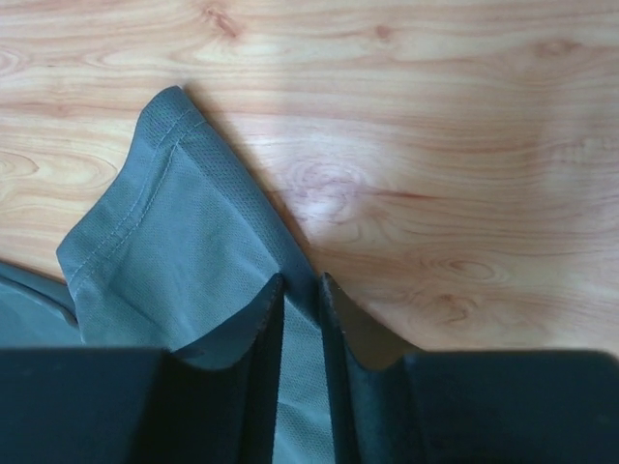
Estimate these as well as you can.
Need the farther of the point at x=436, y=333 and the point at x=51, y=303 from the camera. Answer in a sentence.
Ranking the point at x=436, y=333 and the point at x=51, y=303 by depth, the farther comes out as the point at x=51, y=303.
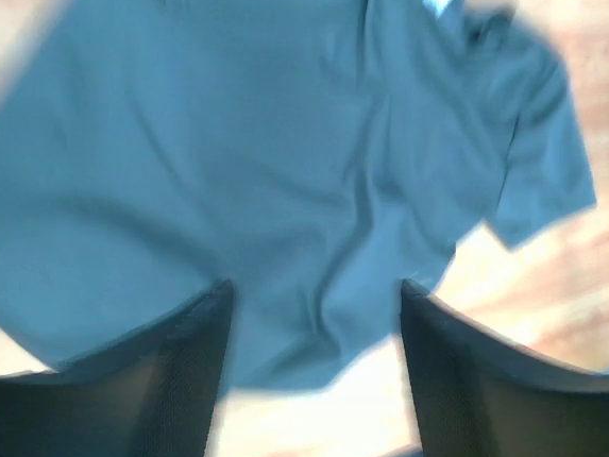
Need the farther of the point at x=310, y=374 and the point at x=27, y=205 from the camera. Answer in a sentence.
Ranking the point at x=310, y=374 and the point at x=27, y=205 by depth, the farther comes out as the point at x=310, y=374.
